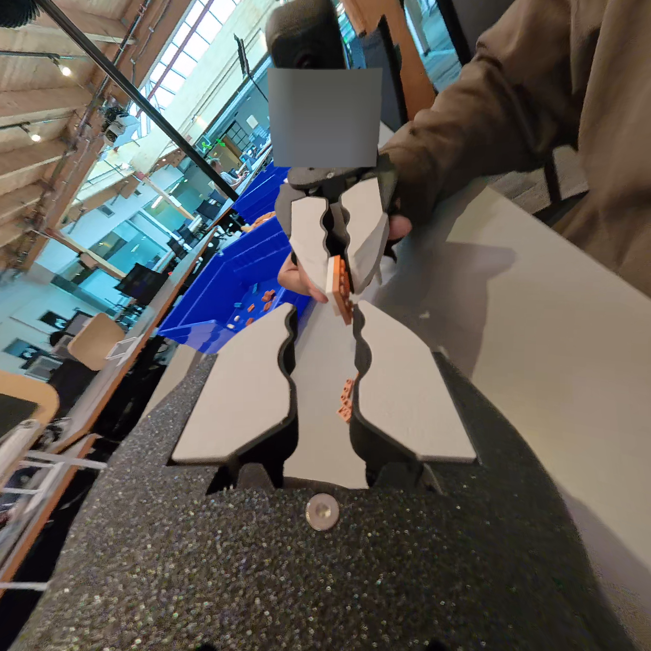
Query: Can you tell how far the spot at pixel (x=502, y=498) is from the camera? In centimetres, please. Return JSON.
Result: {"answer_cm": 6}
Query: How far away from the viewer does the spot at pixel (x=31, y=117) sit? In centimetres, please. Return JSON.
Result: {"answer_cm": 383}
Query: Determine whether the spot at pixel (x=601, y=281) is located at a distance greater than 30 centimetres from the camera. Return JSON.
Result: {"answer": false}
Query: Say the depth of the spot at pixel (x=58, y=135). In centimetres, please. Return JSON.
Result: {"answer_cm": 481}
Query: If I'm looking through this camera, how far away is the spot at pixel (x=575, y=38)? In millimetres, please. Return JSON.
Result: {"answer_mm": 214}
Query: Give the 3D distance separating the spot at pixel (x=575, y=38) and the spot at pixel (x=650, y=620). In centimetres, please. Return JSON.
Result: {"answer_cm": 36}
